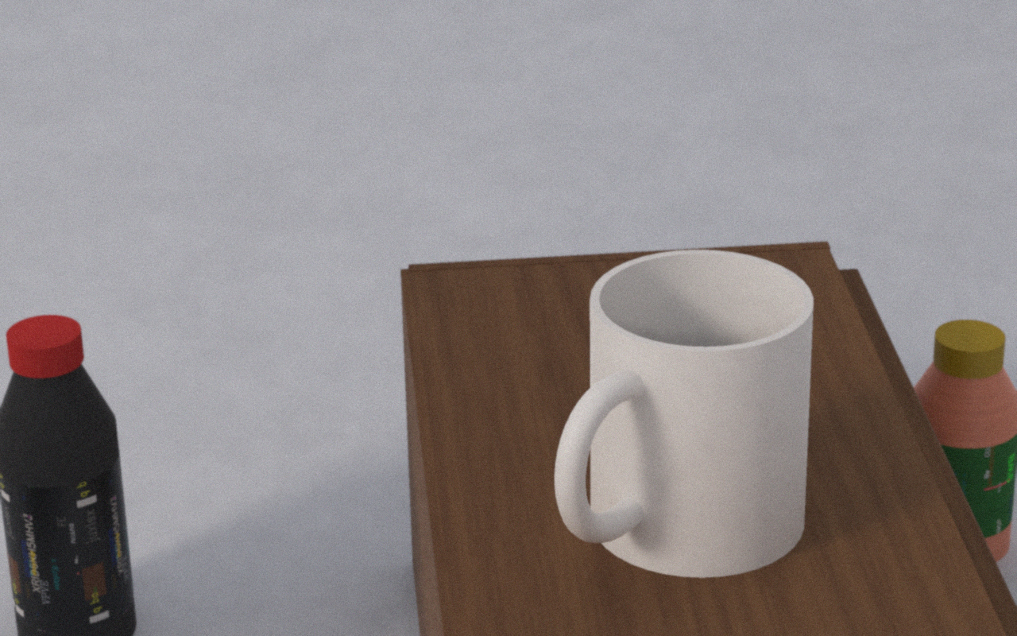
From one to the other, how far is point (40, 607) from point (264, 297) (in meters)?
0.340

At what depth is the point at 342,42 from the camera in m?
1.711

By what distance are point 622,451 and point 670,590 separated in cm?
4.9

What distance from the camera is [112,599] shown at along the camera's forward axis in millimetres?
1082

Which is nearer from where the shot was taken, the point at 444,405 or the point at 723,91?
the point at 444,405

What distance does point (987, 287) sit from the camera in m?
1.378

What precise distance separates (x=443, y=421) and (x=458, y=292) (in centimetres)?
10.7

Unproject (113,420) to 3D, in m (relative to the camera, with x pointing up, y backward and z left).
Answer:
(-0.042, -1.062, 0.162)

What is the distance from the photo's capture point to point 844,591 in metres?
0.862

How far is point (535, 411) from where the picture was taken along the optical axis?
3.193ft

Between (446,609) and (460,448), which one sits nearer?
(446,609)

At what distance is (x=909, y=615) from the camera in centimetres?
84.8

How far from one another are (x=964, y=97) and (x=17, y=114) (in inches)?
23.18

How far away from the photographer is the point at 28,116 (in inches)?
63.35

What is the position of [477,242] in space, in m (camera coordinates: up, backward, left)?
(0.042, -1.438, 0.017)

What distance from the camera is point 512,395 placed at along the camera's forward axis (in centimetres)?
98.4
